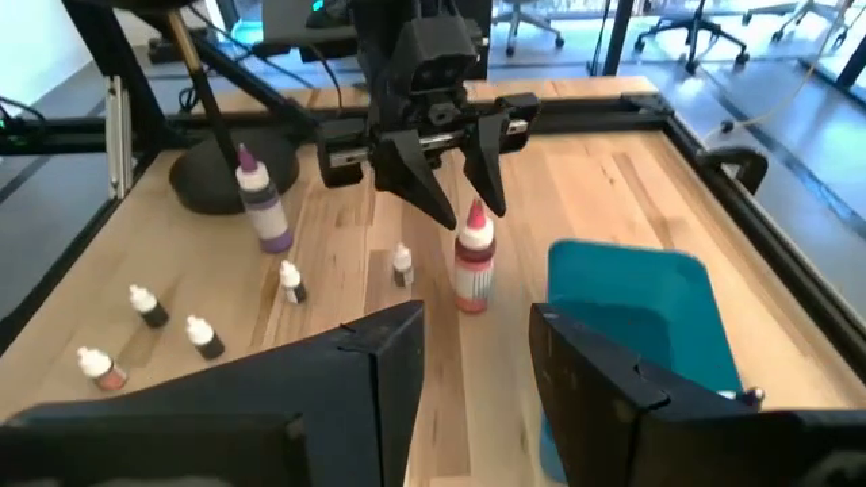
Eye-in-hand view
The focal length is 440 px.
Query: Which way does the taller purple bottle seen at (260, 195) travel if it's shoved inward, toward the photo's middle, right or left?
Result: right
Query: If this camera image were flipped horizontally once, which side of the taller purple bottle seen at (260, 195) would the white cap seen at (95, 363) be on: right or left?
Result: right
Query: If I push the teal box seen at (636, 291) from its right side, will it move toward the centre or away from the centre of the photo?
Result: toward the centre
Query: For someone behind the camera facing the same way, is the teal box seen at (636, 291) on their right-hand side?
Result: yes
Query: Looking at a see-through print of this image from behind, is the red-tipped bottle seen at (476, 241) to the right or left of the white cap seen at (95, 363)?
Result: left
